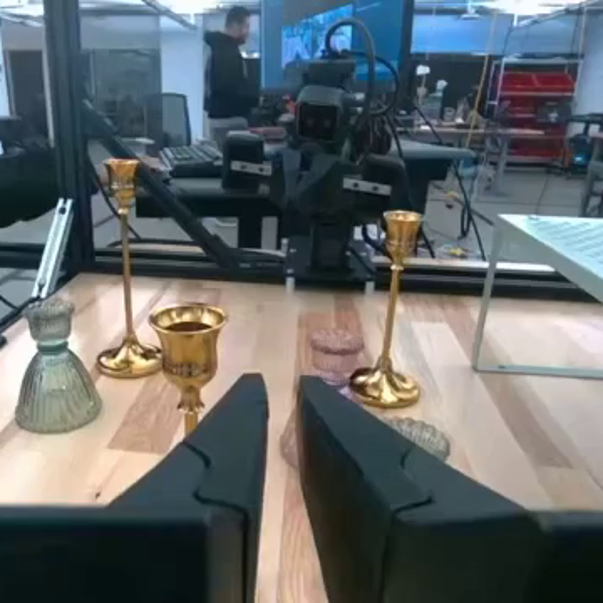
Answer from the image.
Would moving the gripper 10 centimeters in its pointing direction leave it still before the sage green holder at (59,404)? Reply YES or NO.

YES

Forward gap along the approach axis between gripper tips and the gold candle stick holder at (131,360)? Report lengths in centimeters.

36.8 centimeters

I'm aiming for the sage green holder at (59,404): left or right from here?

left

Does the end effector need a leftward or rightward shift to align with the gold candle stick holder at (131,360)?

left

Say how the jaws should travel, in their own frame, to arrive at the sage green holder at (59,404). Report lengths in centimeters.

left by 14.6 centimeters / down by 16.3 centimeters / forward by 27.1 centimeters

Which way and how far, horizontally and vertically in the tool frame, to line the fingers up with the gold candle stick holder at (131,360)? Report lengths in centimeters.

left by 10.7 centimeters / down by 17.3 centimeters

